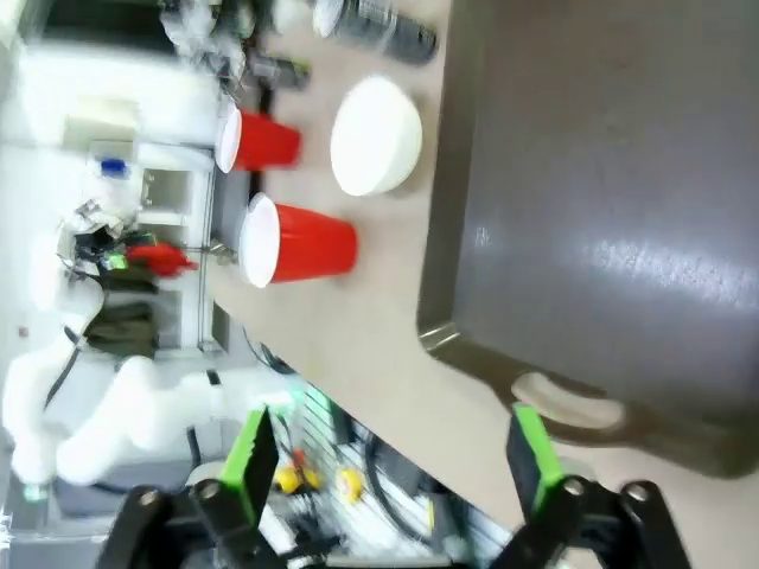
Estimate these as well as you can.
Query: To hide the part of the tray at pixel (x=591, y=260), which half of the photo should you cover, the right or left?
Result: Right.
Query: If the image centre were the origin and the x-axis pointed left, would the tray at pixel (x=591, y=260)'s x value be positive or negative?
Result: Negative.
